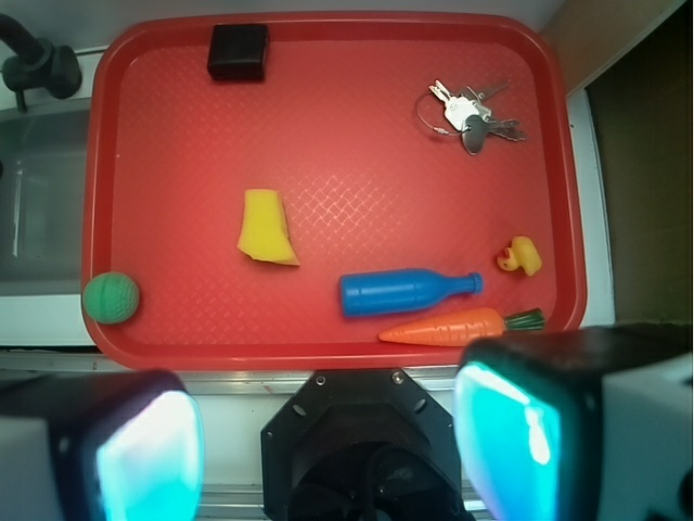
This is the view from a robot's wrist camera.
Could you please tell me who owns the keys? I'm sorry, but I can't tell from the photo who owns the keys.
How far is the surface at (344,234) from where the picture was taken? Roughly 28.6 centimetres.
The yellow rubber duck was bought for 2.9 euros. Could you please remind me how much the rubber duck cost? 2.9 euros
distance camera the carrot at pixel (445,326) Roughly 26.2 centimetres.
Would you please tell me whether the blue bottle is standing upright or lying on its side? The blue bottle is lying on its side.
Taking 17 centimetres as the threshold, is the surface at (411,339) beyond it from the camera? Yes.
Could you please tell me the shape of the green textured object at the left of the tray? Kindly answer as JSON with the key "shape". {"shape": "round"}
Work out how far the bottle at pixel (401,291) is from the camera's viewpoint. Roughly 25.7 centimetres.
